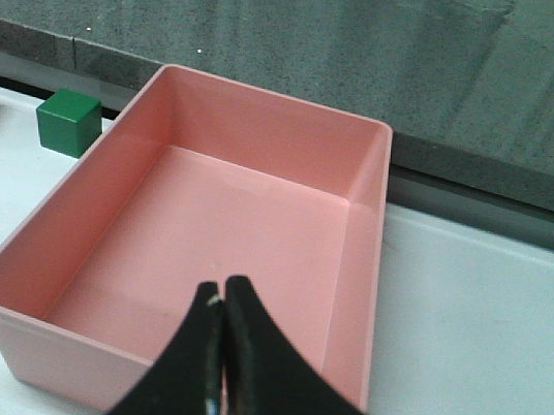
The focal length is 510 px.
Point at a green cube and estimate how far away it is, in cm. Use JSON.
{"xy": [70, 116], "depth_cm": 52.6}
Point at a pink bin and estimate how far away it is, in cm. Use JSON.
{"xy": [219, 178], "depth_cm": 55.1}
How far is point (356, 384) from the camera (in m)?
0.30
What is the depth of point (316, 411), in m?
0.07
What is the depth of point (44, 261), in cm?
37.5
